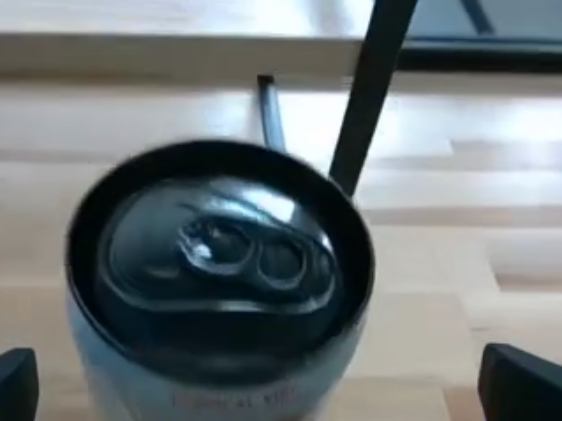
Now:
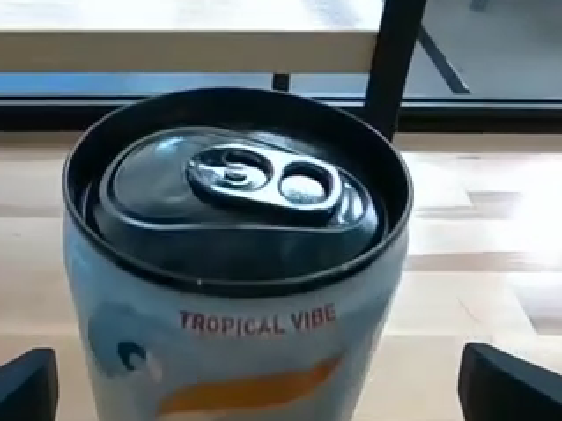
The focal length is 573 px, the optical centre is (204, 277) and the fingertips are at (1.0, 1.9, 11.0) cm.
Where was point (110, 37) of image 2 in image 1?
[100, 40]
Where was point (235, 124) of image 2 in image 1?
[221, 176]
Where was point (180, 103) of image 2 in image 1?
[172, 156]
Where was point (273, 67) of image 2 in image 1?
[258, 70]
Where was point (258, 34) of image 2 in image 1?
[246, 39]
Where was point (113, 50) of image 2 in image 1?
[103, 52]
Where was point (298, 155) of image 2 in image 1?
[278, 225]
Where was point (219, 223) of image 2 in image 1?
[203, 302]
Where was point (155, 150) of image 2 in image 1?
[149, 213]
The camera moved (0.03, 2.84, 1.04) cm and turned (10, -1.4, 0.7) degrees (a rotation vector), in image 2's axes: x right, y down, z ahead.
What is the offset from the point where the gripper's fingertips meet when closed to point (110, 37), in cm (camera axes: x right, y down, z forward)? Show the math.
Same point in image 1: (100, 40)
Lens distortion: small
Without the rotation = (100, 40) rotated by (-10, 1.4, -0.7) degrees = (117, 152)
Disparity in y = 152 - 37 = 115 px
Pixels from centre = 152 - 277 = -125 px
Depth = (focal length × move down - pixels from centre × move ahead) / disparity = (573 × 2.84 - (-125) × 1.04) / 115 = (1627.32 - (-130)) / 115 = 1757.32 / 115 = 15.3 cm
Right of the camera = (x - centre x) × depth / focal length = (110 - 204) × 15.3 / 573 = -2.5 cm
Down from the camera = (y - centre y) × depth / focal length = (37 - 277) × 15.3 / 573 = -6.4 cm
Offset = (right, down, depth) - fingertips = (-2.5, -6.4, 15.3) - (1.0, 1.9, 11.0) = (-3.5, -8.3, 4.3) cm
Is that point where the fingertips would close? no
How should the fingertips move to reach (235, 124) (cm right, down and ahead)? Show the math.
Same point in image 1: (221, 176)
Lens distortion: small
Without the rotation = (221, 176) rotated by (-10, 1.4, -0.7) degrees = (234, 277)
Disparity in y = 277 - 124 = 153 px
Pixels from centre = 277 - 277 = 0 px
Depth = (focal length × move down - pixels from centre × move ahead) / disparity = (573 × 2.84 - 0 × 1.04) / 153 = (1627.32 - 0) / 153 = 1627.32 / 153 = 10.6 cm
Right of the camera = (x - centre x) × depth / focal length = (235 - 204) × 10.6 / 573 = 0.6 cm
Down from the camera = (y - centre y) × depth / focal length = (124 - 277) × 10.6 / 573 = -2.8 cm
Offset = (right, down, depth) - fingertips = (0.6, -2.8, 10.6) - (1.0, 1.9, 11.0) = (-0.4, -4.7, -0.4) cm
Is that point where the fingertips would close? no
